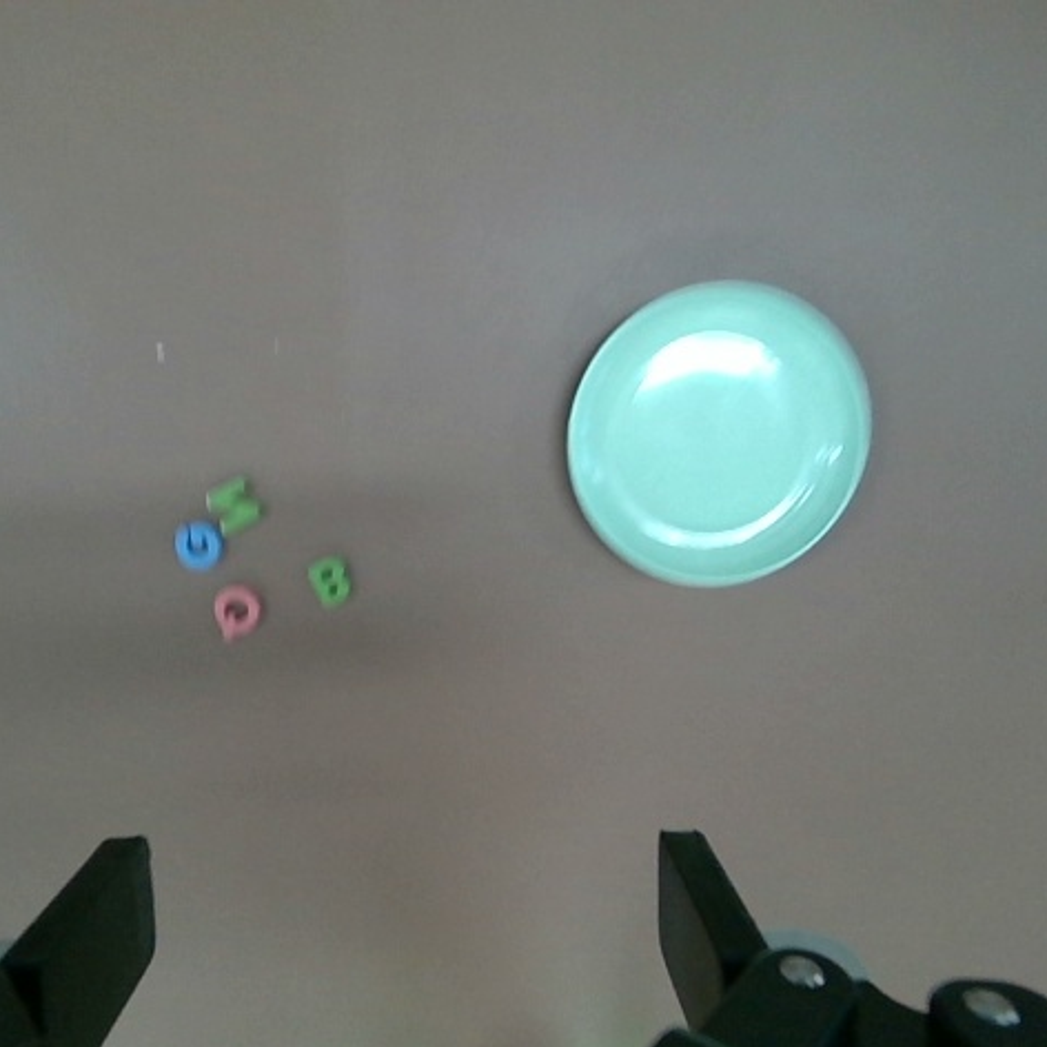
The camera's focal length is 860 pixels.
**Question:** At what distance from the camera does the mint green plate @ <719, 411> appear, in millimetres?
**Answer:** 588 millimetres.

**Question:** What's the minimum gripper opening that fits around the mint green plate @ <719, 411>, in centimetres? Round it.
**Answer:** 20 centimetres.

